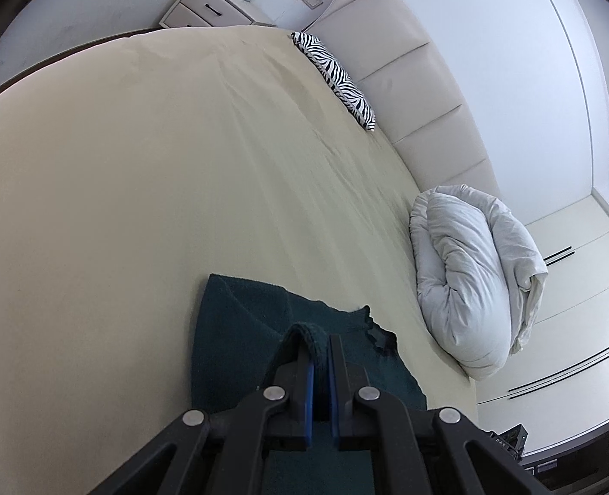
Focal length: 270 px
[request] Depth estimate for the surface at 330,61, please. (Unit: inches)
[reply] 39.1 inches
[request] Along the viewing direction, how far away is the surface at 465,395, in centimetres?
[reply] 72.3 centimetres
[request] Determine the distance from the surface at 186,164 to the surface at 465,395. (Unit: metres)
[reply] 1.053 metres
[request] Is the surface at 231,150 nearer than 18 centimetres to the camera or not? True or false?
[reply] false
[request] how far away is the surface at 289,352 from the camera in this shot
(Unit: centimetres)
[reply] 11.7 centimetres
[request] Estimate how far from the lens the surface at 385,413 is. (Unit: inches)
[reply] 2.4 inches
